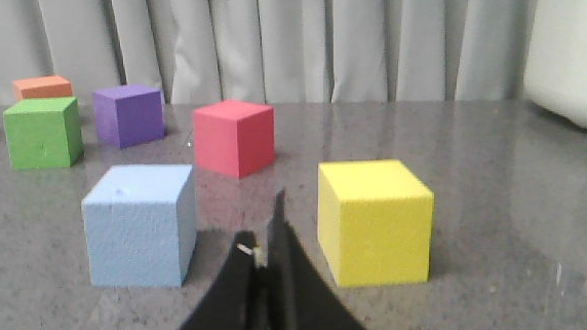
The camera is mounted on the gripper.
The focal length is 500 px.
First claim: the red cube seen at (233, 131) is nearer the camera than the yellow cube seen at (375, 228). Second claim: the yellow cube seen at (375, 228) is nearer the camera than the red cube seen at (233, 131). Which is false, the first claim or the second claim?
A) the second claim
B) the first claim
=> B
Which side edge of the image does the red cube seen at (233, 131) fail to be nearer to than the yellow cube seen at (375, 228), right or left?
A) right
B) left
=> A
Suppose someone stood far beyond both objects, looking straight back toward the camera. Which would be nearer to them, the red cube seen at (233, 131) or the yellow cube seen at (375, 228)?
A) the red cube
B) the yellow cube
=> A
